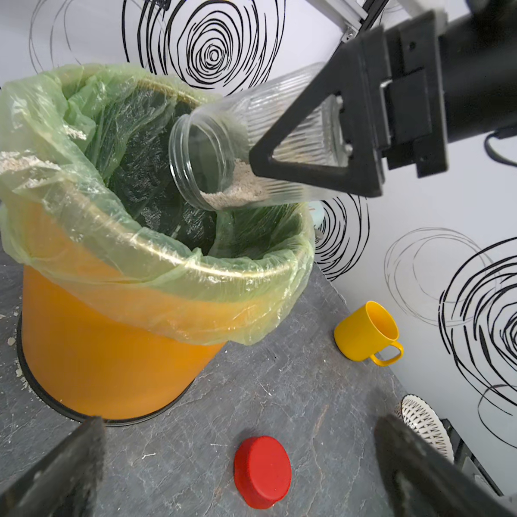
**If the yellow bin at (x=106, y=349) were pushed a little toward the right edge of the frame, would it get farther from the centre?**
no

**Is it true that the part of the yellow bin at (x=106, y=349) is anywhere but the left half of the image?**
no

